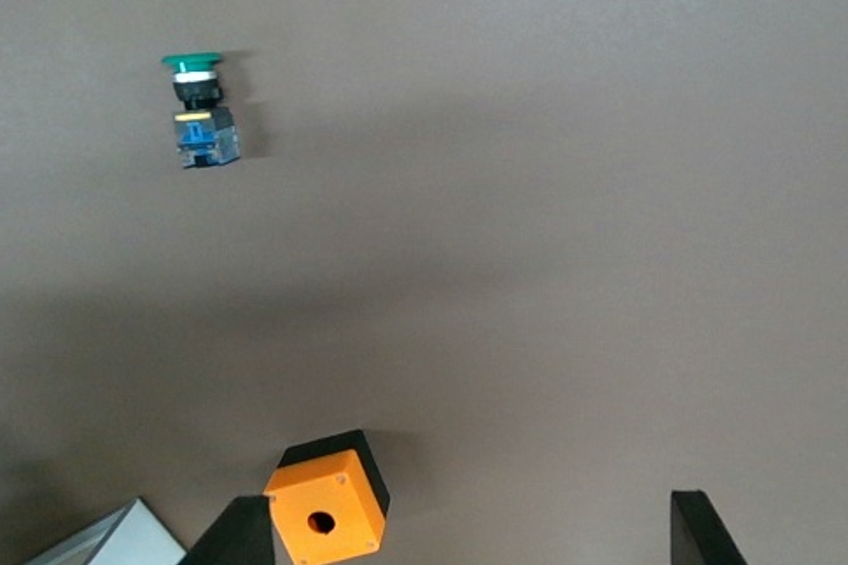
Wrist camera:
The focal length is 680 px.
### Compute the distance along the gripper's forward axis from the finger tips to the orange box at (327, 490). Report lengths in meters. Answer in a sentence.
Looking down the gripper's axis, the fingertips are behind the orange box at (327, 490) by 0.347 meters.

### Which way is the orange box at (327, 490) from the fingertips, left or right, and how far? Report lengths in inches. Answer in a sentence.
To line the gripper up with the orange box at (327, 490), it needs to move 5.2 inches left.

